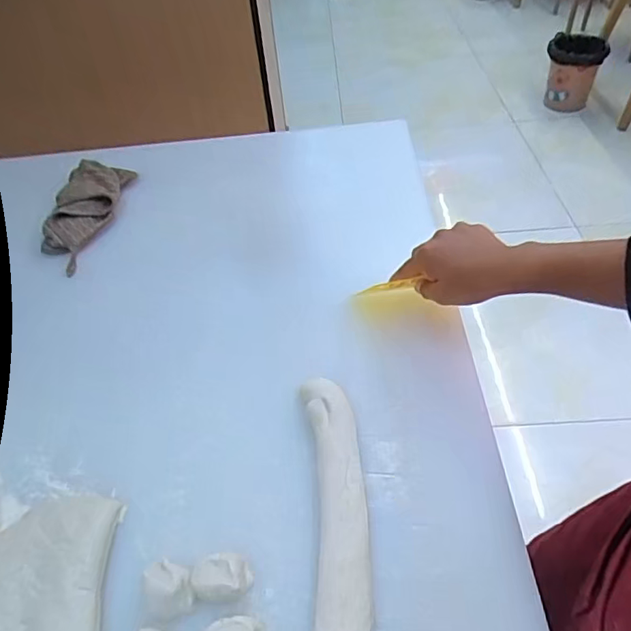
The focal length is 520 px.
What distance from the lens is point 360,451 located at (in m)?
0.453

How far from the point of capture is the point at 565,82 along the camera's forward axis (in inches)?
83.98

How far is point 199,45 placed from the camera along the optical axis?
1.543m

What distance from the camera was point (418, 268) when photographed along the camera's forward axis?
1.625ft

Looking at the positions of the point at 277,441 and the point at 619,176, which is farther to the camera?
the point at 619,176

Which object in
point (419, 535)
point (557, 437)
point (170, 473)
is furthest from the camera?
point (557, 437)

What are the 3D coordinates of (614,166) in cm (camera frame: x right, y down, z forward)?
(114.6, -57.1, 198.4)

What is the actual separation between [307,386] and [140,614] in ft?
0.737

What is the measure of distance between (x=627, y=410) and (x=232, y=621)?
1.273 meters

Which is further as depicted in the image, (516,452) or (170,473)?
(516,452)

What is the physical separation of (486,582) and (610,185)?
78.17 inches

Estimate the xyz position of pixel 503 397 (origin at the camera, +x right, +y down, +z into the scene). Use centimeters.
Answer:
(48.5, 21.1, 133.1)

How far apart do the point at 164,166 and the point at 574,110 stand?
6.613ft

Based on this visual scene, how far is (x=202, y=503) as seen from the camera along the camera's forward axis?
438mm

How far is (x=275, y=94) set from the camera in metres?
2.421

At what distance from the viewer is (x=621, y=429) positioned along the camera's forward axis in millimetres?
1313

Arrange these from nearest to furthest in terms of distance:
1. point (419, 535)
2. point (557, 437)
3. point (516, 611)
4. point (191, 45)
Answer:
1. point (516, 611)
2. point (419, 535)
3. point (557, 437)
4. point (191, 45)

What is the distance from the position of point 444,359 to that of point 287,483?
0.719 feet

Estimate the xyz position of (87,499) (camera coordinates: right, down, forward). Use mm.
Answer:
(-197, 159, 446)

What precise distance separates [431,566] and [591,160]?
6.580ft

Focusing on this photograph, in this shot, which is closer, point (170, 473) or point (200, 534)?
point (200, 534)

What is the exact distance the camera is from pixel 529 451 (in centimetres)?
133.8

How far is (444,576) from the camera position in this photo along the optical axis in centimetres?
38.9
